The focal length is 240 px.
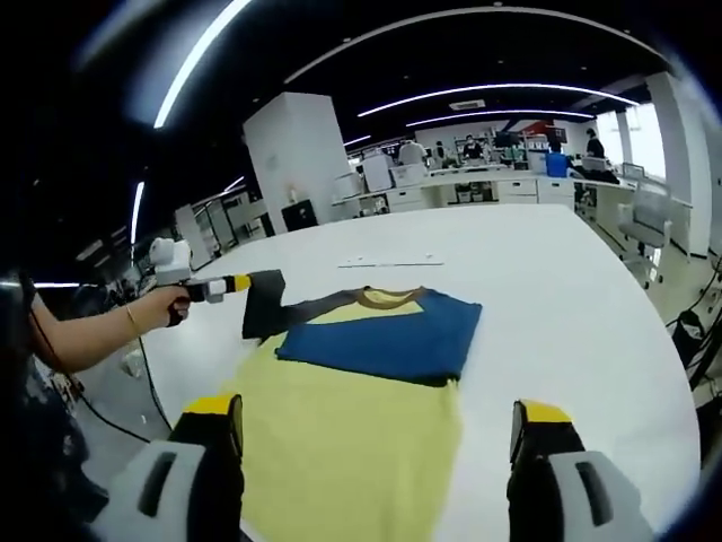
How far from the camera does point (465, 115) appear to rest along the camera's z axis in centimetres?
470.5

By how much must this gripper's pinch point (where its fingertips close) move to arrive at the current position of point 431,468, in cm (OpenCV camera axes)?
(4.1, 10.4, 3.7)

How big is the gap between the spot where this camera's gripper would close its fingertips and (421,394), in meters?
0.14

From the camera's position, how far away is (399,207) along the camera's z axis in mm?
2404

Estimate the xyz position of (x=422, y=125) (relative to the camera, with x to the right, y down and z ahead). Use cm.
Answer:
(134.9, -448.7, 531.3)

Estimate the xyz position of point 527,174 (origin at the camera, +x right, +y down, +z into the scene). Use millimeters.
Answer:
(1655, -1238, 1948)

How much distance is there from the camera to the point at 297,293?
0.58 metres

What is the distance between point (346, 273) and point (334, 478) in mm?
489

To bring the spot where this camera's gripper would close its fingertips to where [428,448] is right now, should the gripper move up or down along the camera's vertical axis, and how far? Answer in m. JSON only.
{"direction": "down", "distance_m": 0.094}

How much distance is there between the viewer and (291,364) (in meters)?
0.34

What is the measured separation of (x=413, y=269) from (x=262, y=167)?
325.3 centimetres

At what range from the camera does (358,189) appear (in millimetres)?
2678

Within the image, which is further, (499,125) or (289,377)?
(499,125)

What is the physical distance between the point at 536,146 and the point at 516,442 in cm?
620.6

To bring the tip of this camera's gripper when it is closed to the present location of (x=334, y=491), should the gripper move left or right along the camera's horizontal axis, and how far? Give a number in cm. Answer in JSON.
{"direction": "left", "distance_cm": 4.7}

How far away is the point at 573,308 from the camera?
0.896ft

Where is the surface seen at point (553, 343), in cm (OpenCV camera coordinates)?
(23.3, 7.0, 23.9)

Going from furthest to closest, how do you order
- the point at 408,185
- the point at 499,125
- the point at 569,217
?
the point at 499,125 > the point at 408,185 > the point at 569,217

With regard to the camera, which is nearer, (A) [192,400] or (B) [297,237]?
(A) [192,400]

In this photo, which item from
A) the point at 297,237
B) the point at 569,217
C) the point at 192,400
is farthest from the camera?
the point at 297,237

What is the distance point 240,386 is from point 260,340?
0.399 feet

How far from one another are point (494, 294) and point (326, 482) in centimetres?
36.8

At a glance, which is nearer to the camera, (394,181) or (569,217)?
(569,217)

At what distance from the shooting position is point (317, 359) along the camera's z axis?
0.34m

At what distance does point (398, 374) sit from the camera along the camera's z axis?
27.4 cm

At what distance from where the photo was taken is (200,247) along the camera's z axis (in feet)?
15.69

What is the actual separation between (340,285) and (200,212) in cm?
628.8
